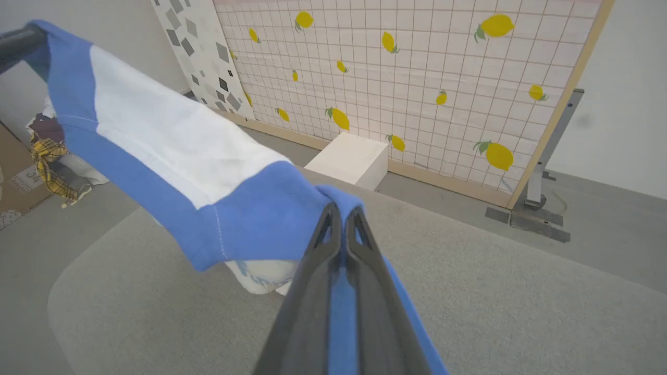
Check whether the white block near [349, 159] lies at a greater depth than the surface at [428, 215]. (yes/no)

Yes

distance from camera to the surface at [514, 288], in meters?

About 0.353m.

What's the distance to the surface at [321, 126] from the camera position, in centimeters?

About 117.2cm.

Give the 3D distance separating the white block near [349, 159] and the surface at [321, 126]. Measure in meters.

Around 0.282m, point to point.

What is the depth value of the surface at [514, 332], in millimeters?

Roughly 309mm.

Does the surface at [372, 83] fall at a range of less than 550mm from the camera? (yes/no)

No

